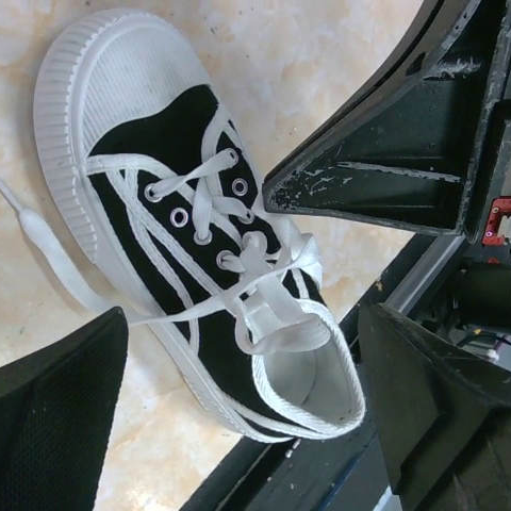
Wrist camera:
How far to the left or right of where the gripper is pointing is the sneaker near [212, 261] in centimeters? Reply in plain English. -> I need to move sideways to line up with the sneaker, and the move is 1.7 centimetres to the left.
My fingers vs the sole: how far apart, left to right in centimeters? Reply in plain English. -> The horizontal offset in the image from the tool tip to the sole is 7.2 centimetres to the left.
camera to the sole distance pls
Measure in centimeters. Reply in plain English. -> The sole appears at a camera distance of 19.4 centimetres.
